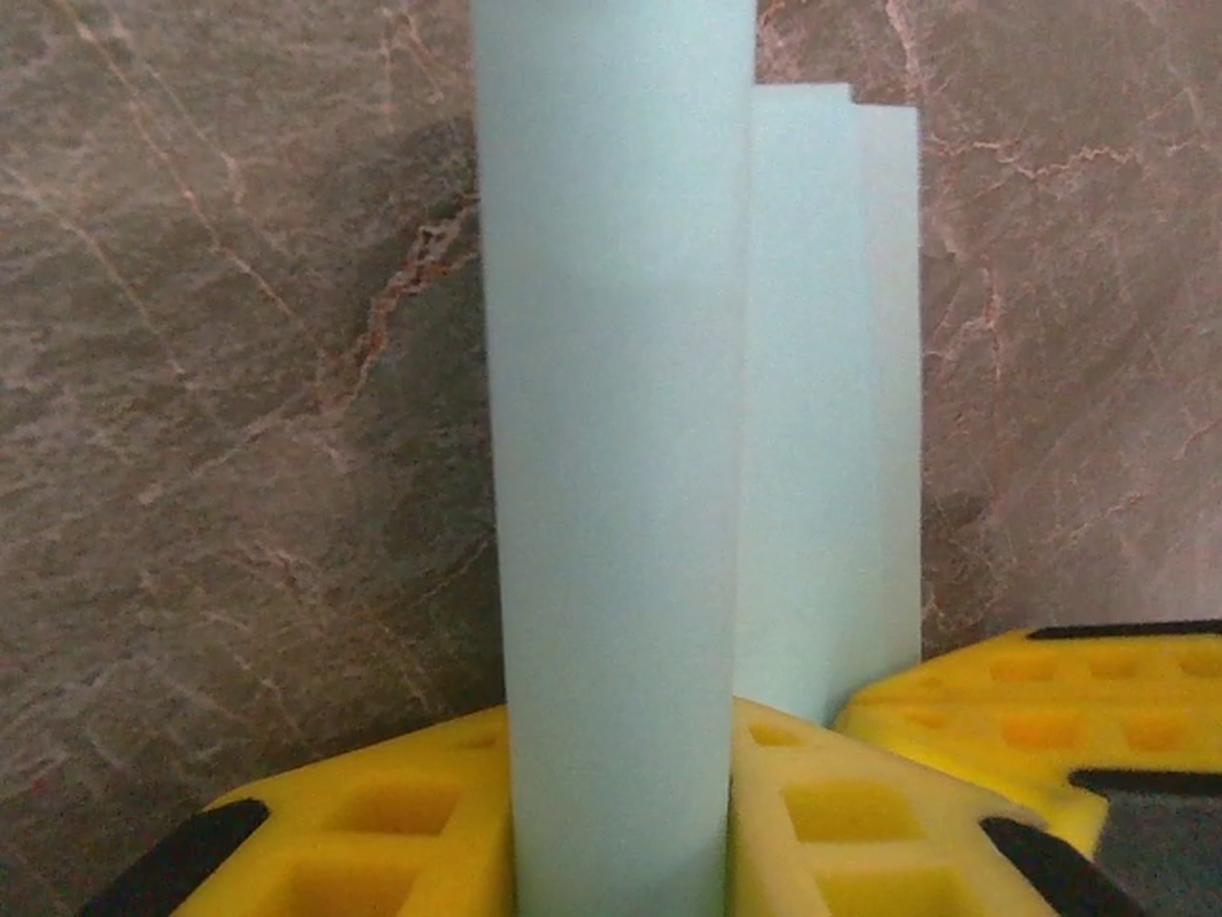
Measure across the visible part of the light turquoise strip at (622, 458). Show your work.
Actual span ~ 1.7 cm
Edges: (495, 458), (737, 458)
Apparent span = 737 - 495 = 242 px
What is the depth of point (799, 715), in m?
0.114
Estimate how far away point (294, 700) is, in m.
0.079
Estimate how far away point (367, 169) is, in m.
0.075
